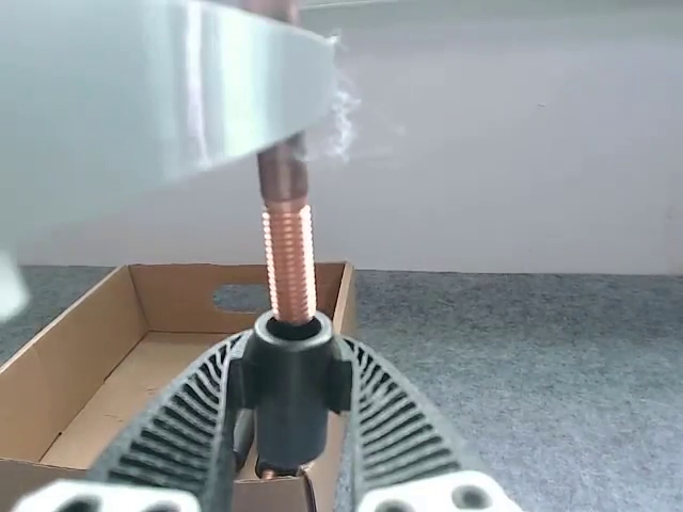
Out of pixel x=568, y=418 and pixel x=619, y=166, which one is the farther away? pixel x=619, y=166
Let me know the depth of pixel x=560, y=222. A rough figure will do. 0.43m
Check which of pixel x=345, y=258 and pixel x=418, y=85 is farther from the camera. pixel x=345, y=258
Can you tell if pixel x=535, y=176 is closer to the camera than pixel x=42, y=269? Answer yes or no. yes
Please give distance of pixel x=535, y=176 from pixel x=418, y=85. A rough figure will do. 0.13m
